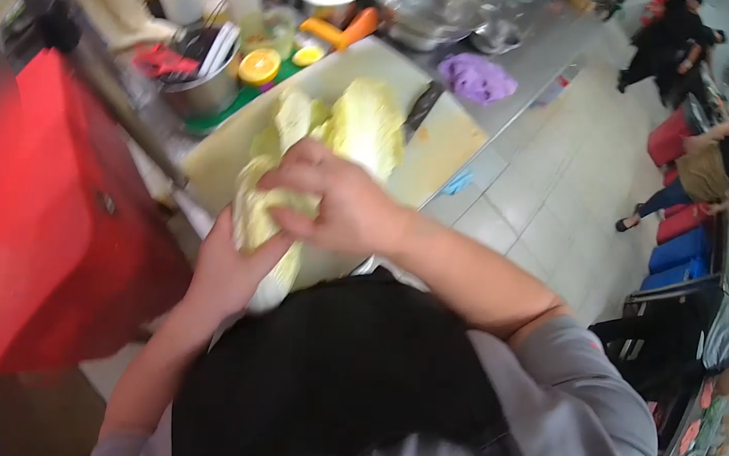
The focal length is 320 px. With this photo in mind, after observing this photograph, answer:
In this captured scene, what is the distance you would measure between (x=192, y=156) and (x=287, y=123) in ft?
0.655

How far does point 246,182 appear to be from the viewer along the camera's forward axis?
308 mm

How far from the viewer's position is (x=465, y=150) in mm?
629

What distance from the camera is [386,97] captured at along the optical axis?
1.531 ft

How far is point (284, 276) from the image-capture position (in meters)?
0.336

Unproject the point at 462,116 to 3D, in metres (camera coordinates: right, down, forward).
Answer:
(0.213, -0.237, 0.624)

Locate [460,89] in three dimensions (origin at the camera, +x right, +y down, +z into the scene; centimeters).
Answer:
(21.4, -30.1, 62.2)

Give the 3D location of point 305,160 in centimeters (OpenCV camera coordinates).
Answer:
(-5.5, -6.3, 28.5)

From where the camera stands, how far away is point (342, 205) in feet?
0.876

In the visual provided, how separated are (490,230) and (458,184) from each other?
1.422ft

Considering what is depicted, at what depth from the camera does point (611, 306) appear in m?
1.448

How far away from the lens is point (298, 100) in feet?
1.505

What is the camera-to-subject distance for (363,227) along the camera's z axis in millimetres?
275

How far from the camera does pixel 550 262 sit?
144.7cm
